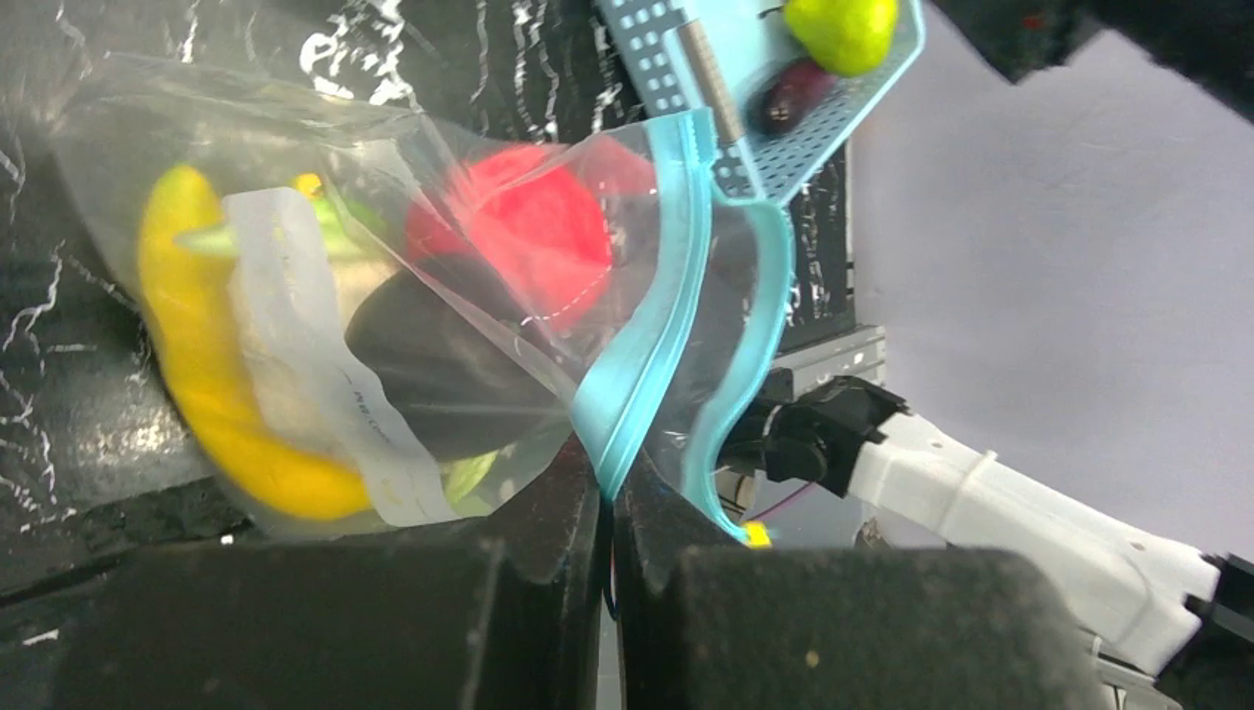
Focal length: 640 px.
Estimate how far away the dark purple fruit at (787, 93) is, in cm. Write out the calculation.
Actual size ~ 4.0 cm
Edges: (773, 79), (806, 113)
Size in the image = sqrt((806 - 773)**2 + (113 - 79)**2) = 47 px
Distance = focal length * actual size / size in the image = 640 * 4.0 / 47 = 54.5 cm
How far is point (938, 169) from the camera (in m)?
0.66
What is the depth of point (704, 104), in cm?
42.4
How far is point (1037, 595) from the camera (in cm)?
3.2
